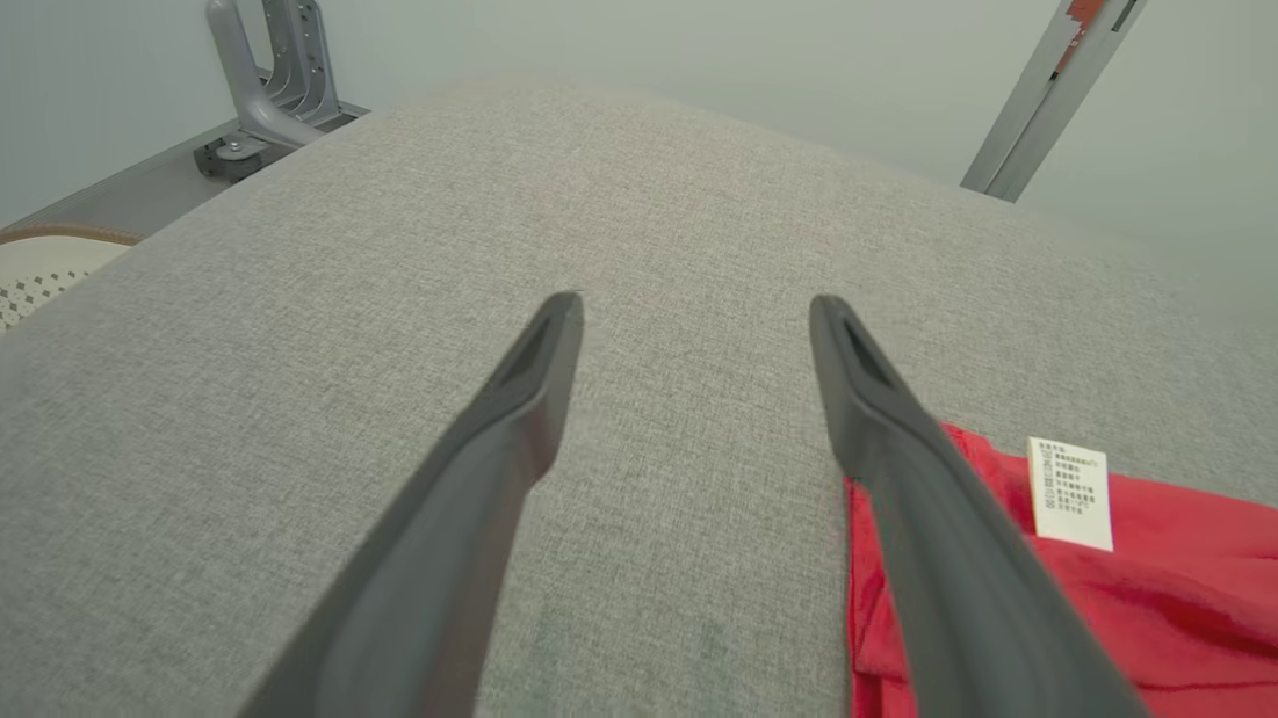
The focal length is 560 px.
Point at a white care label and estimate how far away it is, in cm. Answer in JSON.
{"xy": [1068, 466], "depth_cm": 18.1}
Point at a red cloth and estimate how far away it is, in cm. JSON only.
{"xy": [1182, 603], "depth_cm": 16.8}
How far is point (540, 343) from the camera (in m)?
0.090
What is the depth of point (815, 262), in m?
0.302
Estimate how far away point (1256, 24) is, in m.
0.539
